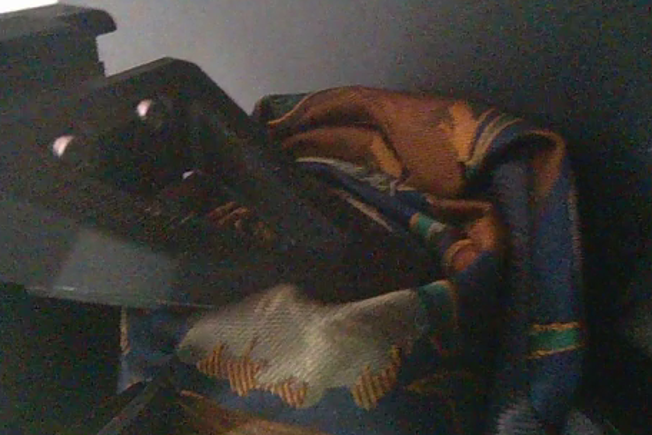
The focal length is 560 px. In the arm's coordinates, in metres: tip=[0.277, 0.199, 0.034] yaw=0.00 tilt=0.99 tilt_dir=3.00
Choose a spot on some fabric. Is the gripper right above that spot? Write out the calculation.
Fabric: at (371, 421)
Spot straight below the gripper: (360, 409)
Gap right in the picture: about 0.013 m
Gap up in the picture: about 0.009 m (as if seen from straight overhead; perspective puts the point's pixel below the landing spot)
Picture right, in the arm's axes = (cos(yaw), sin(yaw)) = (cos(0.00), sin(0.00)) = (1.000, 0.000)
Picture up, in the arm's axes = (-sin(yaw), cos(yaw)) = (0.000, 1.000)
Move = gap right * picture right + gap up * picture up = 0.013 * (1.000, 0.000) + 0.009 * (0.000, 1.000) = (0.013, 0.009) m
New position = tip + move = (0.277, 0.199) + (0.013, 0.009) = (0.290, 0.208) m
Length of the move = sqrt(0.013^2 + 0.009^2) = 0.016 m
Lined up (within 0.02 m)? 0.016 < 0.02, so yes
